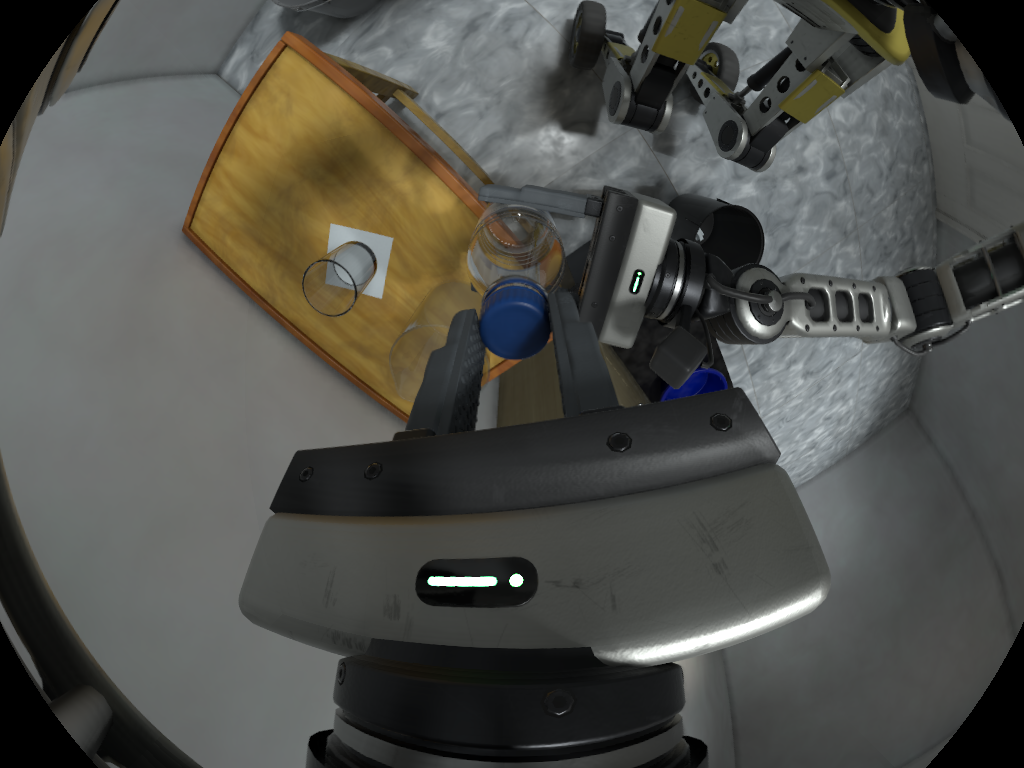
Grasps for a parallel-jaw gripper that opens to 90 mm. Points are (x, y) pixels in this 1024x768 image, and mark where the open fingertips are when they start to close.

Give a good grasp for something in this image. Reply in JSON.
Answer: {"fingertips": [[335, 240], [372, 292]]}

